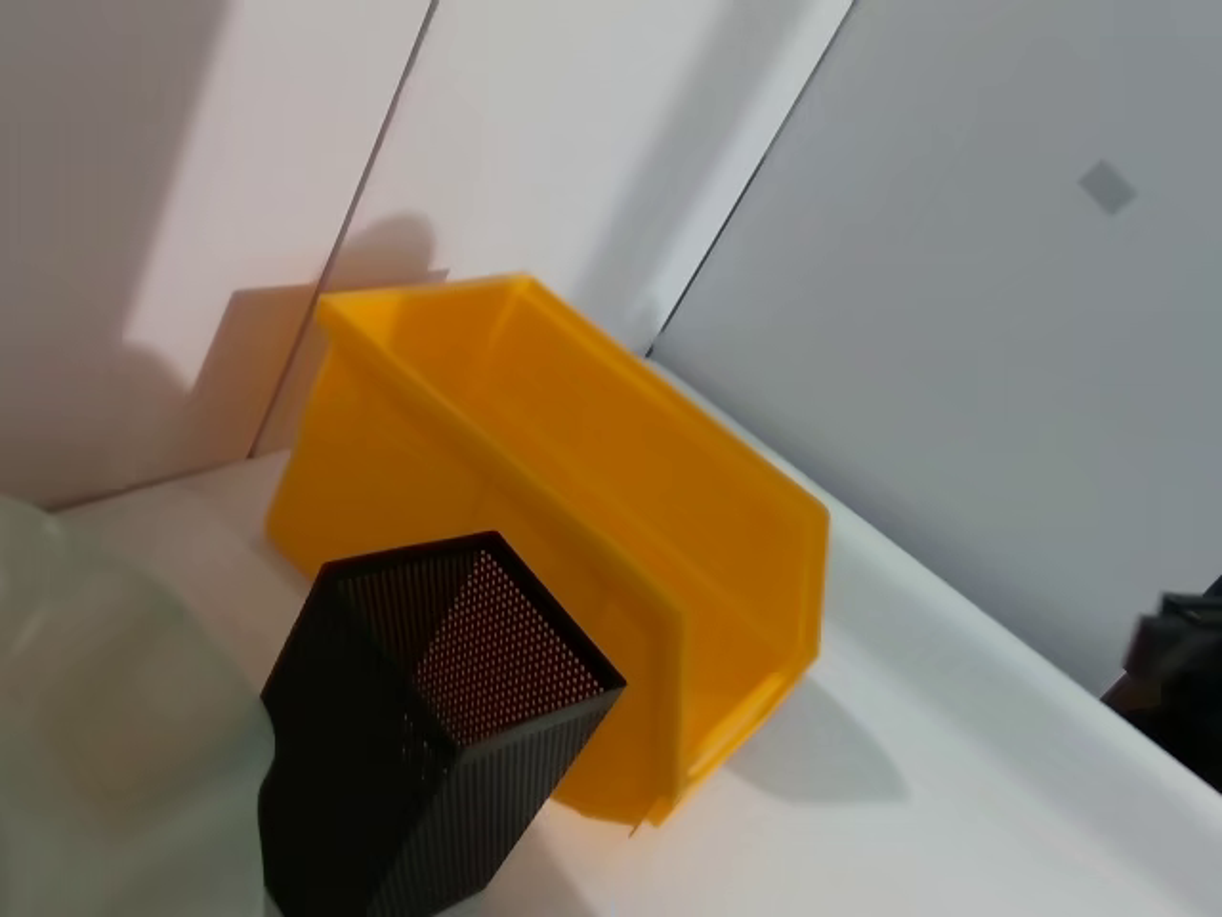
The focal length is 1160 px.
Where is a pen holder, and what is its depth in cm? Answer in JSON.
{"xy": [430, 746], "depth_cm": 31.2}
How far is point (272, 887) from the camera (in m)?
0.367
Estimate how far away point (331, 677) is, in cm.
33.6
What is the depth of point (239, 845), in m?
0.316
